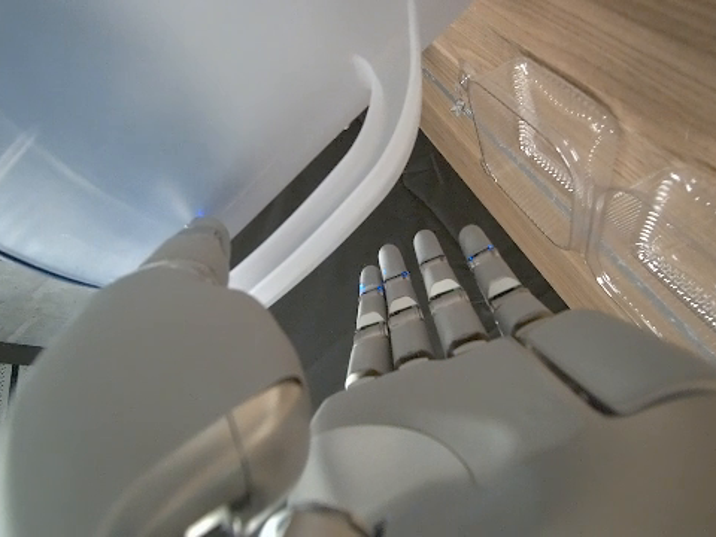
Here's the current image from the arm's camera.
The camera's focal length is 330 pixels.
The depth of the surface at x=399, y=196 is 31.4 in.
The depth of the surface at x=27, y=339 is 49.4 in.
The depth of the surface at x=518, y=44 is 10.5 in.
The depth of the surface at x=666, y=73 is 6.6 in.
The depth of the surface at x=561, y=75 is 9.4 in.
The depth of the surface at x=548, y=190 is 13.6 in.
